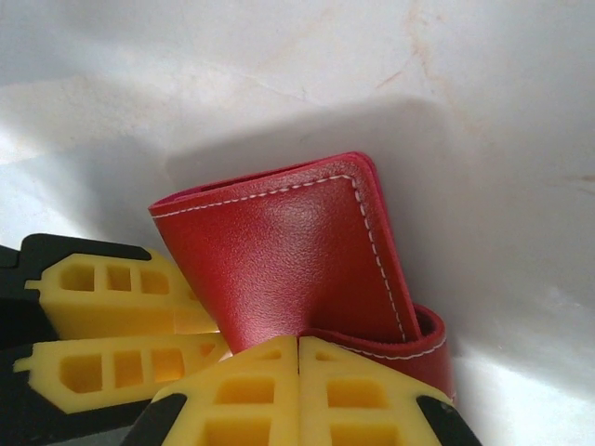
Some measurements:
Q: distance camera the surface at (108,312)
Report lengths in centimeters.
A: 11.6 cm.
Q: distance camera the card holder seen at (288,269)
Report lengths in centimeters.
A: 9.1 cm.
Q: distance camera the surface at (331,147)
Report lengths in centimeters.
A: 8.9 cm.
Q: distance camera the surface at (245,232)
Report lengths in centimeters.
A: 9.3 cm.
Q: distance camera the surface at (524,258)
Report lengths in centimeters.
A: 7.6 cm.
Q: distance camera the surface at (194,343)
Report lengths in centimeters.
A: 12.1 cm.
